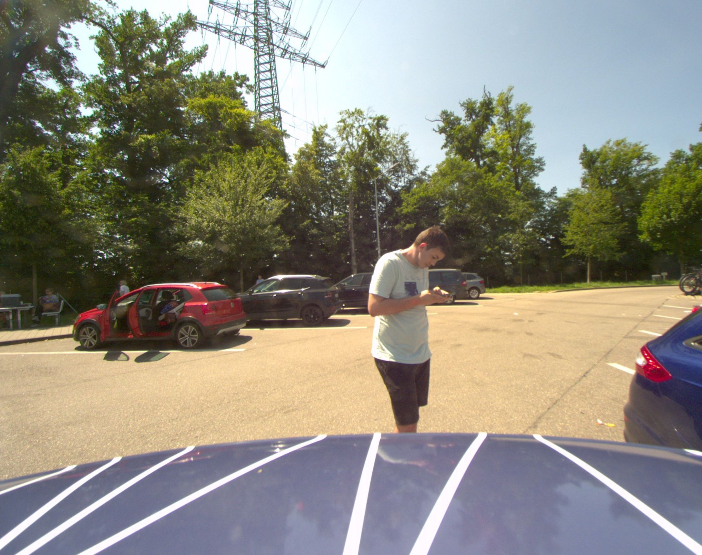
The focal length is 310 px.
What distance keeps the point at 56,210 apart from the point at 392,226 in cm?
2084

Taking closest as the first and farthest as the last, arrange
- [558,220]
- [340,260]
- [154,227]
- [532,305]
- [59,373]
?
[59,373] < [532,305] < [154,227] < [340,260] < [558,220]

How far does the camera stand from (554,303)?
14.0 meters

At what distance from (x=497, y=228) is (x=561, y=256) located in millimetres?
10527

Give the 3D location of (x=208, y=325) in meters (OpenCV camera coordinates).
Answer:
(-3.10, 1.06, 7.18)

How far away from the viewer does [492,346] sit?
6.65m

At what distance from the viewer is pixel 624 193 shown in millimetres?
36665

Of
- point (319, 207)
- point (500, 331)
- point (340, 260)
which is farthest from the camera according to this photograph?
point (319, 207)

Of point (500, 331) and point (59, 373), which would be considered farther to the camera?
point (500, 331)

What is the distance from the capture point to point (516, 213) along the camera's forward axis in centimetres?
2372

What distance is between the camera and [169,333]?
743 cm

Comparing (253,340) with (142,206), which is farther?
(142,206)

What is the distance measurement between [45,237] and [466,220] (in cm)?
2641

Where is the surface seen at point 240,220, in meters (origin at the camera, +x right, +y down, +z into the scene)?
(-5.43, -2.82, 16.15)

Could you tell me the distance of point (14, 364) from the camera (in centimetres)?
728

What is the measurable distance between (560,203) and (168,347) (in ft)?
136

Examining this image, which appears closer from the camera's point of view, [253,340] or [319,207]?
[253,340]

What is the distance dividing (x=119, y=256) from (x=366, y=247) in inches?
686

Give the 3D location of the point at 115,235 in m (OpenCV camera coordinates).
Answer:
(-15.21, -2.72, 21.89)

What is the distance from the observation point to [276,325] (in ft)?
36.5

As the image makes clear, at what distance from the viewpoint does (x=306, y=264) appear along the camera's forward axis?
23.4m

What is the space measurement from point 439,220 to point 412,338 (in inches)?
1222

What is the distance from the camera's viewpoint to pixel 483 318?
10647mm
